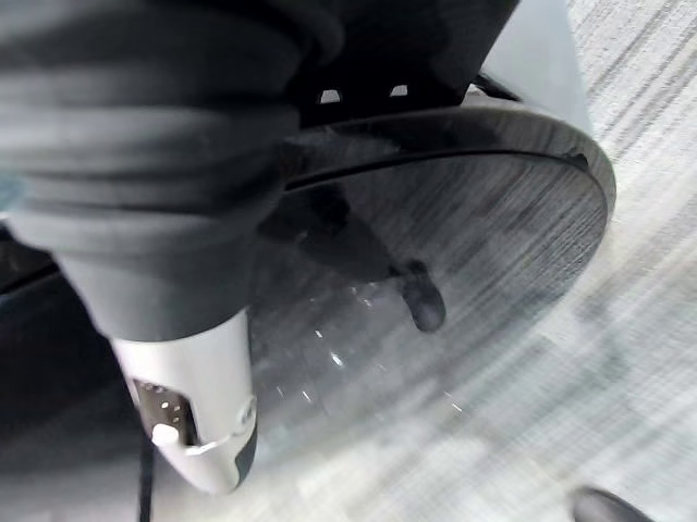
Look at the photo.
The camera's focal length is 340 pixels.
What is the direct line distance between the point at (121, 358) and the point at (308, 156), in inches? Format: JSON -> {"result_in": 3.4}
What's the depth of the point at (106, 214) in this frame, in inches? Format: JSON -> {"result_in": 2.6}
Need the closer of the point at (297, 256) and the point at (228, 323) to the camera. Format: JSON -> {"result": "point at (228, 323)"}
